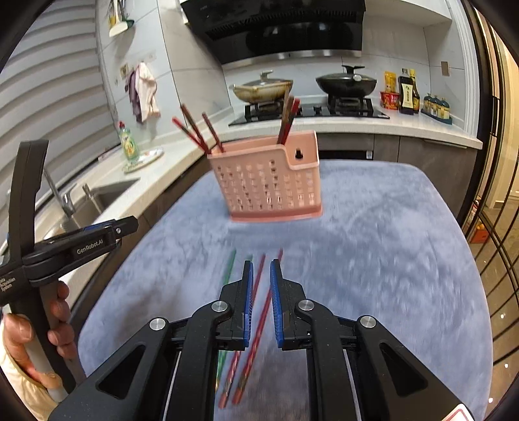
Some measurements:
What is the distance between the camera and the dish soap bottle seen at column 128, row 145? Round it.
83 cm

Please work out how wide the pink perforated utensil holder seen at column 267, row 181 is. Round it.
18 cm

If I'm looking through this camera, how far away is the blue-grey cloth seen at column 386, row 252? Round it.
26 cm

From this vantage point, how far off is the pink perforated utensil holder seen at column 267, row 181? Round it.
33 cm

